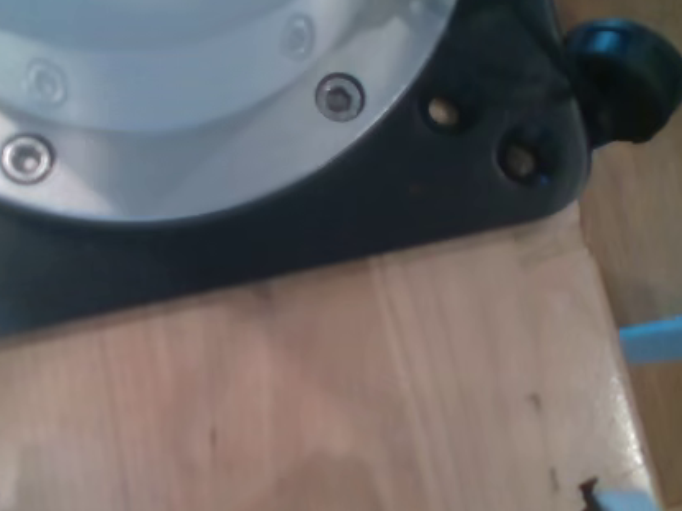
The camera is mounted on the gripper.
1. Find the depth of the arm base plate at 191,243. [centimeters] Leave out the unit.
16.7
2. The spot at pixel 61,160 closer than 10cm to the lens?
no
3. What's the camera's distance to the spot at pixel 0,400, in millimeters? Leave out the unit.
176
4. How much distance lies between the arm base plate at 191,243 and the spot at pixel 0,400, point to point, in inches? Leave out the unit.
1.8
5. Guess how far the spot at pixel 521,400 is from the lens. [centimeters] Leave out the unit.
18.8
